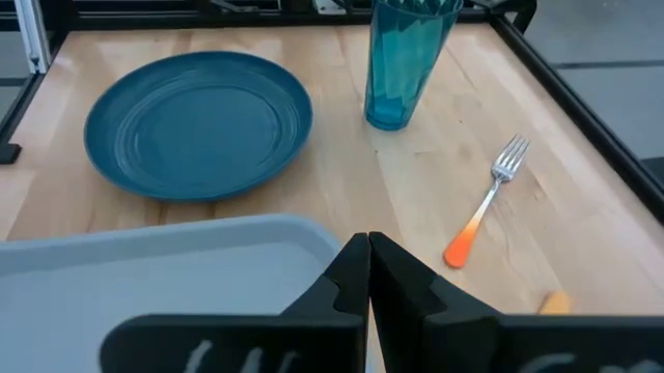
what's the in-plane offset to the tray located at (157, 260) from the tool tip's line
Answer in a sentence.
The end effector points straight at the tray located at (157, 260) after shifting 170mm to the left and 112mm down.

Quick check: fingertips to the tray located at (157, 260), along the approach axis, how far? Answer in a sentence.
Along where the gripper points, the separation between its tips and the tray located at (157, 260) is 165mm.

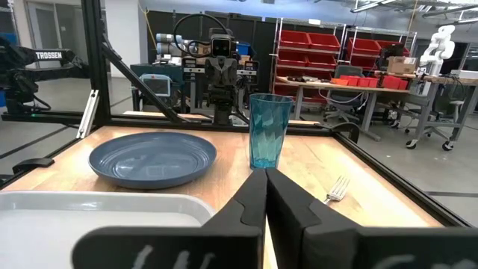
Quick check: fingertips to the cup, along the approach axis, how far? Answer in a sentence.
Along where the gripper points, the separation between its tips and the cup is 352mm.

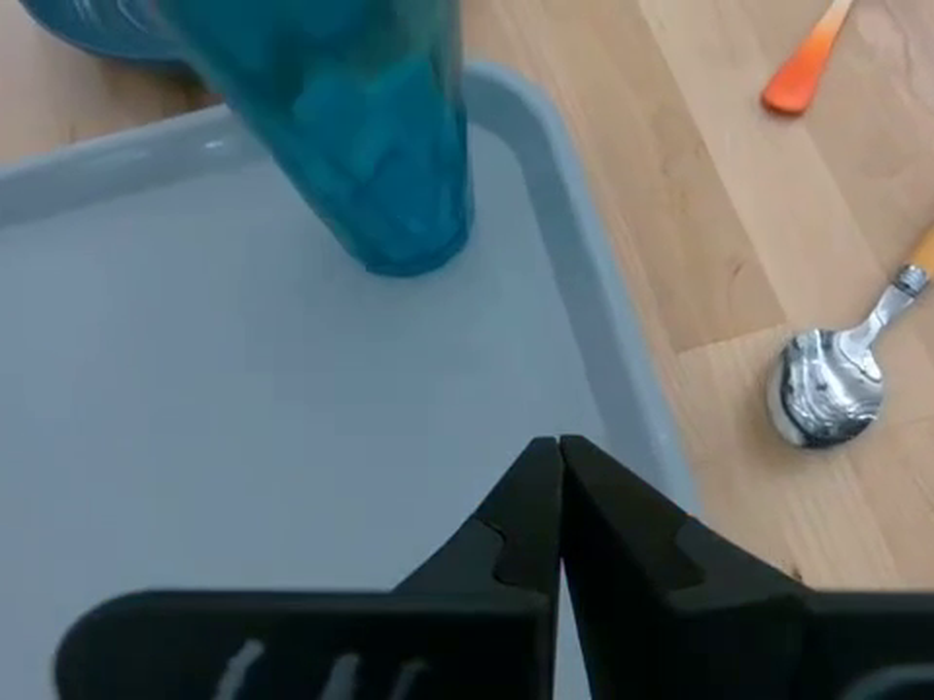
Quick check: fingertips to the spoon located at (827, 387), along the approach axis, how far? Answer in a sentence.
Along where the gripper points, the separation between its tips and the spoon located at (827, 387) is 111mm.

